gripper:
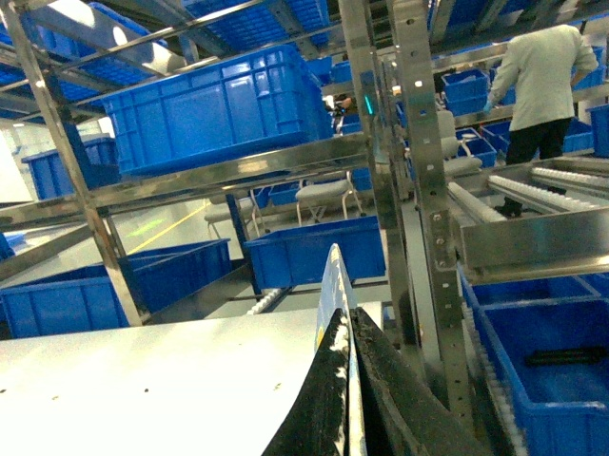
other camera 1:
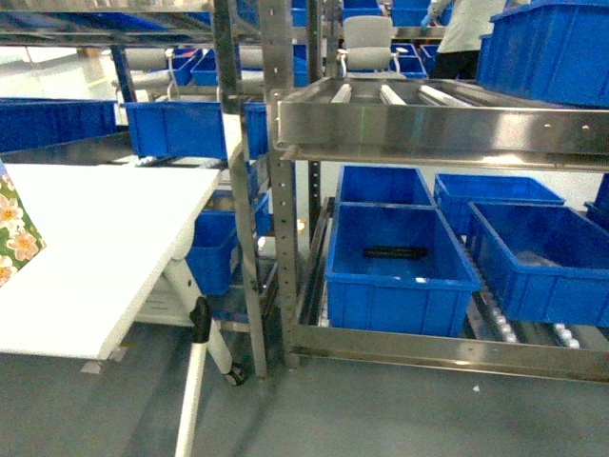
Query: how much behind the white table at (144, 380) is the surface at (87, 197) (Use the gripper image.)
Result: 4.4 inches
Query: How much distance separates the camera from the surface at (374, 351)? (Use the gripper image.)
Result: 3.1 inches
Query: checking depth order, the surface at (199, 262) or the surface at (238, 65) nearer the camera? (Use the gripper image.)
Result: the surface at (238, 65)
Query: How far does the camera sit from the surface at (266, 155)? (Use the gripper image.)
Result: 27.9 inches
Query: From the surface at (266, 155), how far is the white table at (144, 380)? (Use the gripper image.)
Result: 18.9 inches
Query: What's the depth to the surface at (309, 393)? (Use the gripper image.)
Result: 2.7 inches
